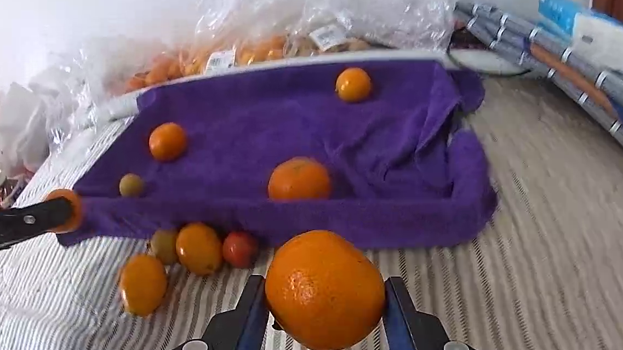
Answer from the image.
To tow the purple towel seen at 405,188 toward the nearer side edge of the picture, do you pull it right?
Yes

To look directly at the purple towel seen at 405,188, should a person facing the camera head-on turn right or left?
Left

